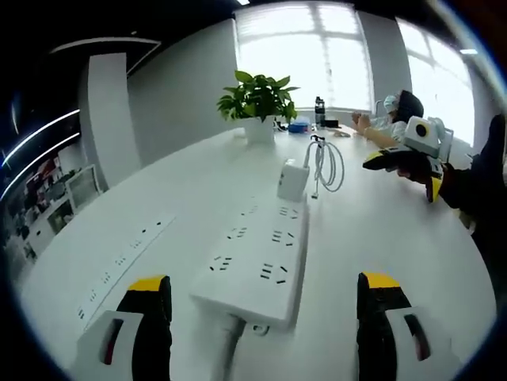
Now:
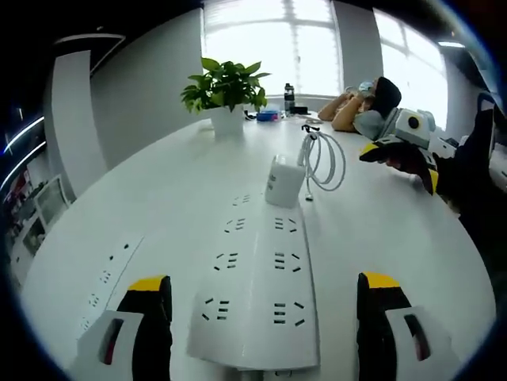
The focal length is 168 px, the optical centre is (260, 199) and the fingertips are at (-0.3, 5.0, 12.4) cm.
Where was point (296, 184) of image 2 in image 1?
[301, 182]
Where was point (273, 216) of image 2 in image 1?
[280, 205]
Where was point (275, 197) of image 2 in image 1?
[283, 191]
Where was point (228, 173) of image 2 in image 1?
[254, 175]
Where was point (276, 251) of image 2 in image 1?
[276, 229]
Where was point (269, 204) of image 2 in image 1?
[279, 197]
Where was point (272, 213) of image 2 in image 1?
[279, 204]
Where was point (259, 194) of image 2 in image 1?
[273, 190]
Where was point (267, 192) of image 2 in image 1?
[278, 188]
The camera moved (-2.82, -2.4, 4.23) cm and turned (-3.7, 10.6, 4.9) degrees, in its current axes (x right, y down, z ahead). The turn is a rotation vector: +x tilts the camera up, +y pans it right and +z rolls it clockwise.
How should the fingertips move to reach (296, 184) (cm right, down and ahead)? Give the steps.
Same point in image 1: (301, 182)
Lens distortion: small
With the camera's turn undone = (301, 182) rotated by (3.7, -10.6, -4.9) degrees = (267, 169)
Disparity in x = 267 - 296 = -29 px
Pixels from centre = 267 - 260 = 7 px
Depth = (focal length · move right - pixels from centre · move ahead) / disparity = (168 · (-2.82) - 7 · 4.23) / (-29) = (-473.76 - 29.61) / (-29) = -503.37 / (-29) = 17.4 cm
Right of the camera = (x - centre x) · depth / focal length = (296 - 260) · 17.4 / 168 = 3.7 cm
Down from the camera = (y - centre y) · depth / focal length = (184 - 199) · 17.4 / 168 = -1.6 cm
Offset = (right, down, depth) - fingertips = (3.7, -1.6, 17.4) - (-0.3, 5.0, 12.4) = (4.0, -6.6, 5.0) cm
Between the fingers? no
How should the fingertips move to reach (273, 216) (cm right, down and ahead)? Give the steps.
Same point in image 1: (280, 205)
Lens distortion: small
With the camera's turn undone = (280, 205) rotated by (3.7, -10.6, -4.9) degrees = (249, 194)
Disparity in x = 249 - 273 = -24 px
Pixels from centre = 249 - 260 = -11 px
Depth = (focal length · move right - pixels from centre · move ahead) / disparity = (168 · (-2.82) - (-11) · 4.23) / (-24) = (-473.76 - (-46.53)) / (-24) = -427.23 / (-24) = 17.8 cm
Right of the camera = (x - centre x) · depth / focal length = (273 - 260) · 17.8 / 168 = 1.4 cm
Down from the camera = (y - centre y) · depth / focal length = (216 - 199) · 17.8 / 168 = 1.8 cm
Offset = (right, down, depth) - fingertips = (1.4, 1.8, 17.8) - (-0.3, 5.0, 12.4) = (1.7, -3.2, 5.4) cm
Between the fingers? no
